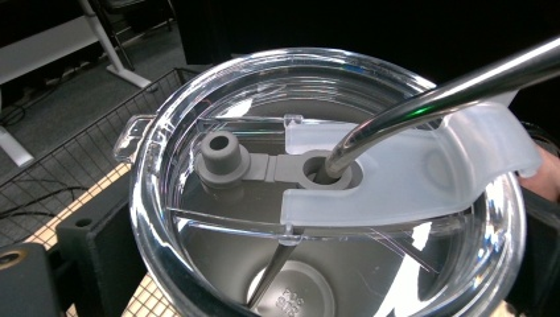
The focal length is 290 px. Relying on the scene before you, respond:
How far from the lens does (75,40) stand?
1.729 m

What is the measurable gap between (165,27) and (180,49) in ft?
1.554

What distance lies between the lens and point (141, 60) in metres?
2.084

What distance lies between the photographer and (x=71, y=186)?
4.241 ft

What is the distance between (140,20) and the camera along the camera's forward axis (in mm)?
2279

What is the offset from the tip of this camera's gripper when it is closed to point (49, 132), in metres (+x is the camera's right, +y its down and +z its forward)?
(-1.296, -0.153, 1.472)

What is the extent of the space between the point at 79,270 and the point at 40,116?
215.6 cm

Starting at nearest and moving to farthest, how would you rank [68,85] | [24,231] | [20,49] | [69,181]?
1. [24,231]
2. [69,181]
3. [20,49]
4. [68,85]

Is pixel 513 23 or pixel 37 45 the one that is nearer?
pixel 513 23

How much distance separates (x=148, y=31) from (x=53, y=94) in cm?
89.7

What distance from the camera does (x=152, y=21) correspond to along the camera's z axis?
2.349 meters

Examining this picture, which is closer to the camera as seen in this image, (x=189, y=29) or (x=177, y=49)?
(x=189, y=29)

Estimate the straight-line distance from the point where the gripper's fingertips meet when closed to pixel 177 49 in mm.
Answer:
2351

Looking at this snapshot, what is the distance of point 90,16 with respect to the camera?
5.282ft

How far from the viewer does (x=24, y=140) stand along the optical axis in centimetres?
155.2

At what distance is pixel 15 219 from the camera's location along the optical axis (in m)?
1.202

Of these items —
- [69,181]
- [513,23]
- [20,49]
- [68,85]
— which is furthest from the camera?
[68,85]

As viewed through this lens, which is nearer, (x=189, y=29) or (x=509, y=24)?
(x=509, y=24)

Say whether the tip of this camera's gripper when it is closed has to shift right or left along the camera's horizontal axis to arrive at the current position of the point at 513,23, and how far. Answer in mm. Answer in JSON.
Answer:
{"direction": "right", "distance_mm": 417}

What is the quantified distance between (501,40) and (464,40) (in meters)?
0.069

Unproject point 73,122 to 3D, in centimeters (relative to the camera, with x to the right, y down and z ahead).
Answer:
(-118.8, -21.1, 163.3)

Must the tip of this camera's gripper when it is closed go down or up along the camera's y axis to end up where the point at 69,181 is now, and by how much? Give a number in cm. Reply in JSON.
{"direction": "down", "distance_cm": 10.0}

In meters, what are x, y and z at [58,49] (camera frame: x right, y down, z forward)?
(-1.317, -0.650, 1.691)

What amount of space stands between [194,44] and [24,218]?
43.76 inches

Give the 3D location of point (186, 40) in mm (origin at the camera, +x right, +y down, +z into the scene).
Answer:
(-494, -627, 1510)

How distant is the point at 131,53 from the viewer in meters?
2.168

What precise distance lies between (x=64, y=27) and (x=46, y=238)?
5.904ft
